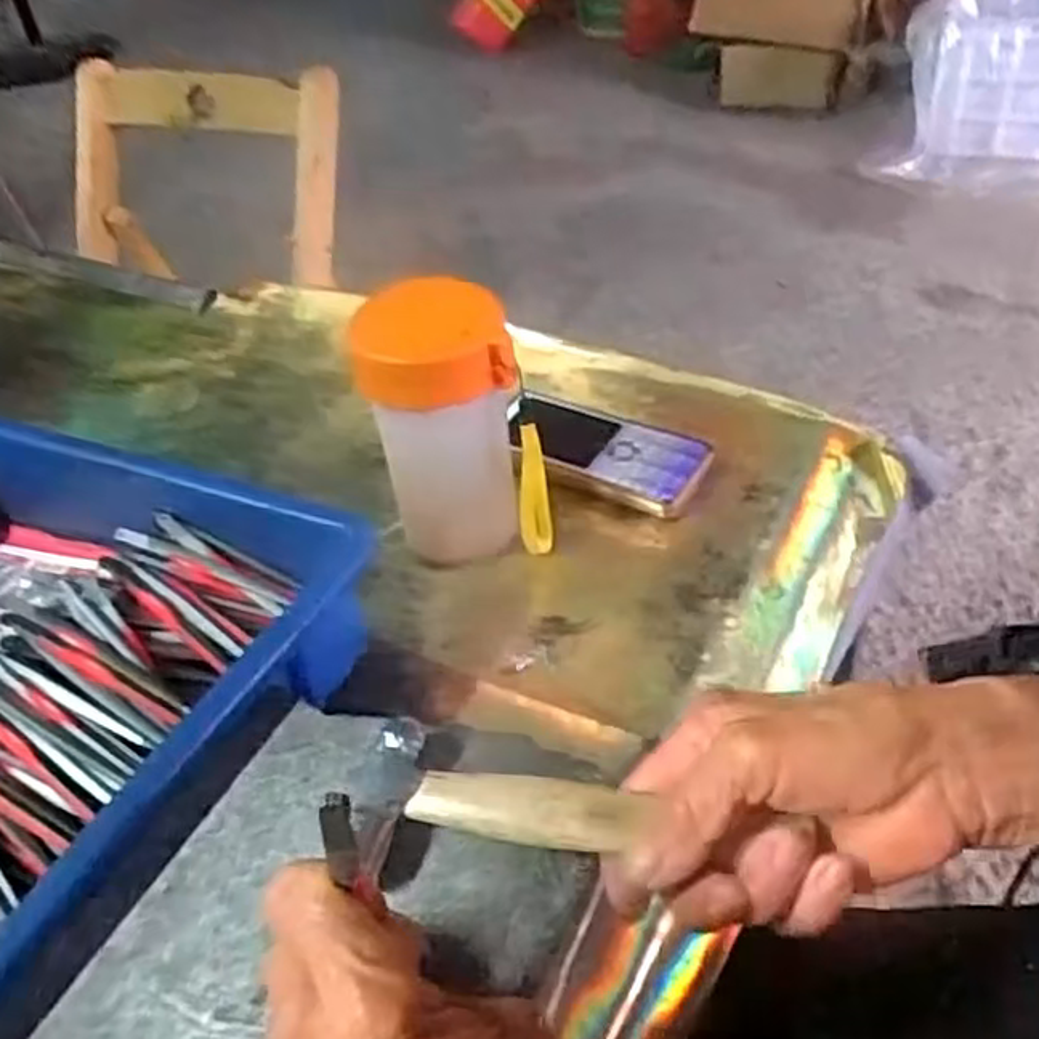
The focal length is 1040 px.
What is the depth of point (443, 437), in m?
0.470
